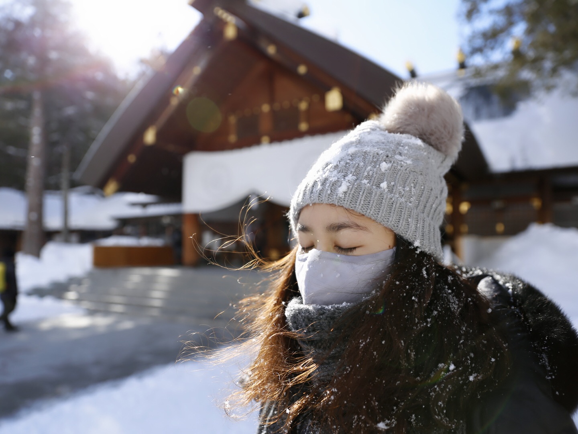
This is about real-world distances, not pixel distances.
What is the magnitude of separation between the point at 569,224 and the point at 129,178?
11.7m

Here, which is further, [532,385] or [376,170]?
[376,170]

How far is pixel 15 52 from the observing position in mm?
14177

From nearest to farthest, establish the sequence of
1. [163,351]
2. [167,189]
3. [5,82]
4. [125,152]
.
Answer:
[163,351]
[125,152]
[167,189]
[5,82]

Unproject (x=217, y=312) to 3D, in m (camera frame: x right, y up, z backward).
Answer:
(-1.22, -1.62, -6.40)

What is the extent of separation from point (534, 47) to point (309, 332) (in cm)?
819

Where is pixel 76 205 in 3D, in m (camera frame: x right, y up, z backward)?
(-13.30, 0.72, -23.70)

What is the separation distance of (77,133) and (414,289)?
765 inches

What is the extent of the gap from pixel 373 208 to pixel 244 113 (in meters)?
8.95

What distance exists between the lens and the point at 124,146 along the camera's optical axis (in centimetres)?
826

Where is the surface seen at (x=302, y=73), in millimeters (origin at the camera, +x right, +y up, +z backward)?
(254, 2596, -6757)

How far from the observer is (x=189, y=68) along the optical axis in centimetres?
749

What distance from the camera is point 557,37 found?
645cm

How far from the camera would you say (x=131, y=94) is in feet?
27.9

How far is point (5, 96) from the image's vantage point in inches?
632

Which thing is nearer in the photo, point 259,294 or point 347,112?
point 259,294

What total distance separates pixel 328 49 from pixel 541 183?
6.91 meters

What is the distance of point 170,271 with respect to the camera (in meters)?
8.85

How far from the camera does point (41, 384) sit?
3886mm

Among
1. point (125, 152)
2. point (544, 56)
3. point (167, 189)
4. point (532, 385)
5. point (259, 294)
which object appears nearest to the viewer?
point (532, 385)

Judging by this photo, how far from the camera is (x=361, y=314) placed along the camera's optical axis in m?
0.98

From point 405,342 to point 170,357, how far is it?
4.31 m

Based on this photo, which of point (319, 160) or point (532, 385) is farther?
point (319, 160)
